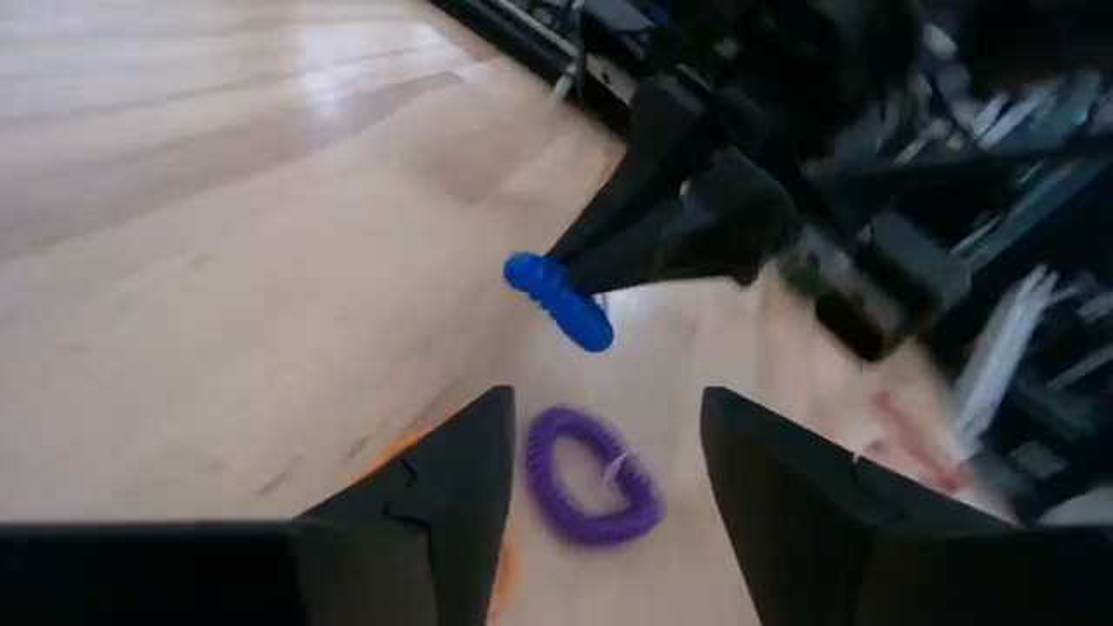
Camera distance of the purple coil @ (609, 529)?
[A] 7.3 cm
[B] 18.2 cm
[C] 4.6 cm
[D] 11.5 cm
B
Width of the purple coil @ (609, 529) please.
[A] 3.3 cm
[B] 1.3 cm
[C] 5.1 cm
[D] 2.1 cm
C
